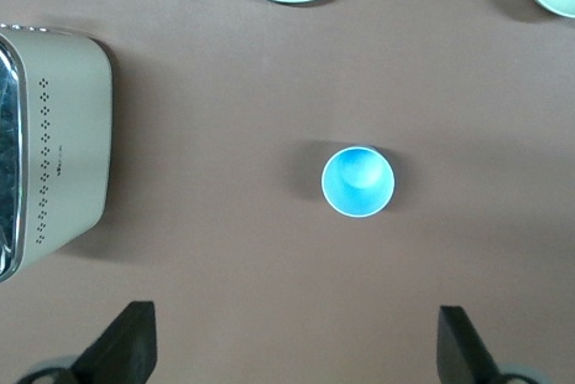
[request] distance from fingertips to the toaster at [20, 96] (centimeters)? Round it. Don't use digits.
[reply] thirty-nine centimetres
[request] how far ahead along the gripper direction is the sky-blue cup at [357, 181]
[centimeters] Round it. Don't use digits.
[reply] forty-three centimetres
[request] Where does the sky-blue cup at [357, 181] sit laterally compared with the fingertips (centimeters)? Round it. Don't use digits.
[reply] right by five centimetres
